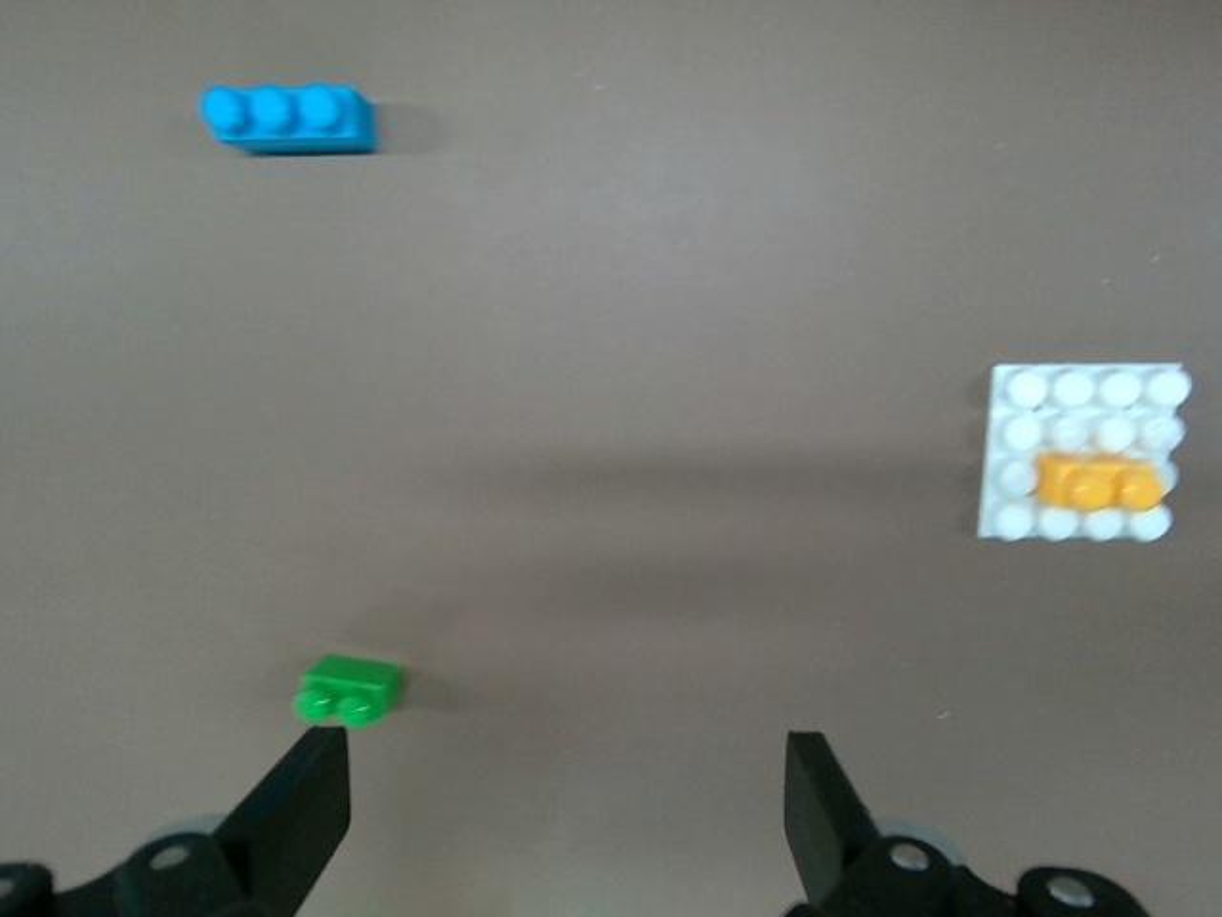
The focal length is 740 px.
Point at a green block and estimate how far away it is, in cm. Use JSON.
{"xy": [350, 688], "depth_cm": 55.7}
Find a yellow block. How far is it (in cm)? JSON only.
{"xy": [1075, 482], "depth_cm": 49.3}
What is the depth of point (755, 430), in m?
0.542
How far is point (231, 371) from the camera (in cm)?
55.0
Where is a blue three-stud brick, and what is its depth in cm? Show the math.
Location: (264, 119)
Opposite edges: (205, 119), (373, 119)
Apparent span = 373 - 205 = 168 px
Physical span ≈ 10.3 cm
Distance from the camera = focal length · physical span / apparent span = 740 · 10.3 / 168 = 45.4 cm
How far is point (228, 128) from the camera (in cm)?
47.4
